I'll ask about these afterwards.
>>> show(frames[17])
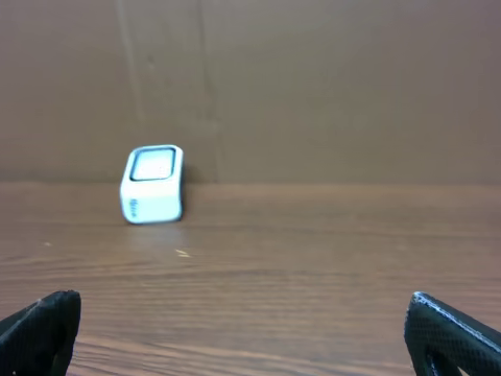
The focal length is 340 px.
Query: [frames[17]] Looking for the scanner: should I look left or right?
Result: left
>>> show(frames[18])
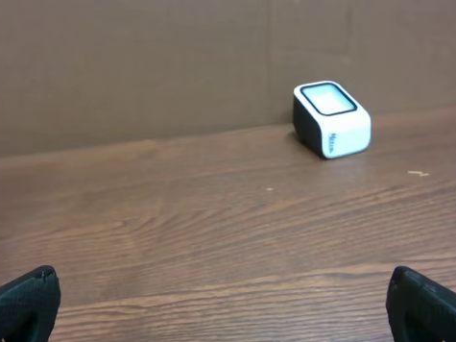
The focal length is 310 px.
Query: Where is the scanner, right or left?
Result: right
